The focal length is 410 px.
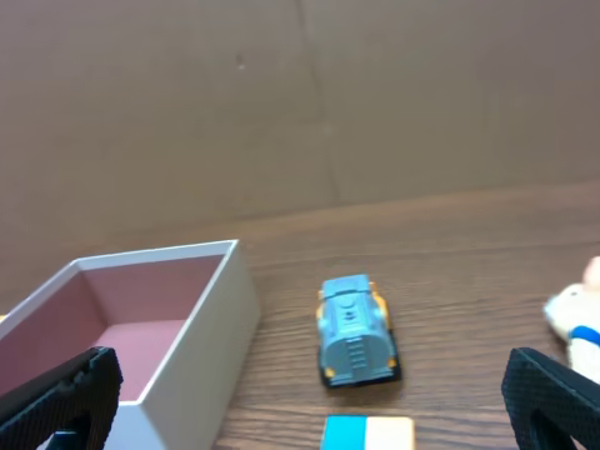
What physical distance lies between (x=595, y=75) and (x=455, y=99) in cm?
16.4

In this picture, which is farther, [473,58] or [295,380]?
[473,58]

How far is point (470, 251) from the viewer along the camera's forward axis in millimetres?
457

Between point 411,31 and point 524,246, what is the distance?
29.5cm

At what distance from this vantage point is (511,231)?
475 millimetres

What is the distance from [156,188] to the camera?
0.68 m

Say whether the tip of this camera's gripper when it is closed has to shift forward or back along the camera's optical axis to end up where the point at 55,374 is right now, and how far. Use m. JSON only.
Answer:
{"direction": "back", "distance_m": 0.018}

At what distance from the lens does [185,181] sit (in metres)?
0.67

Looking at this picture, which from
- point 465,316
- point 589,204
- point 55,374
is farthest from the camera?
point 589,204

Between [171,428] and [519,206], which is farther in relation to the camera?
[519,206]

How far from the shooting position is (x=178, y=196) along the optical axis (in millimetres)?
684

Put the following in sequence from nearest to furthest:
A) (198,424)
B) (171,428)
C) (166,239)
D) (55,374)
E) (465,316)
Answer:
(55,374)
(171,428)
(198,424)
(465,316)
(166,239)

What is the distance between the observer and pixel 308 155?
609 millimetres

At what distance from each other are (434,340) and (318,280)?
16.0 centimetres

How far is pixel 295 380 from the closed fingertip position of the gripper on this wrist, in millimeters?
266

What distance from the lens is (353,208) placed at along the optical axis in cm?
63.3

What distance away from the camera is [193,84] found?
590mm

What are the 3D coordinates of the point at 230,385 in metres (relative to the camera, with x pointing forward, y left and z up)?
(0.342, 0.058, -0.135)

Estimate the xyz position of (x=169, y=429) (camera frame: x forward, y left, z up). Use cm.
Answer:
(25.2, 8.1, -12.7)

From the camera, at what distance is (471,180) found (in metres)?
0.58

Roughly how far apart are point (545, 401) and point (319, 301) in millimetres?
360

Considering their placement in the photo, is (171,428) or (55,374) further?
(171,428)

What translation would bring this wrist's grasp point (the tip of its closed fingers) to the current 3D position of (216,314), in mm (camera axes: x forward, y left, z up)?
(239, 69, -39)

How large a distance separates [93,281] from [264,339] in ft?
0.67

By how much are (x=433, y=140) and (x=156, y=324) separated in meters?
0.43

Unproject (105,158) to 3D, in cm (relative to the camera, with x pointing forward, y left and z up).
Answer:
(67.6, 32.3, 11.1)

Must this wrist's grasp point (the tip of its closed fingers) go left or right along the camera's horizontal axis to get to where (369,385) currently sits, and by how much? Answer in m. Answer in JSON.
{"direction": "right", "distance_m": 0.054}
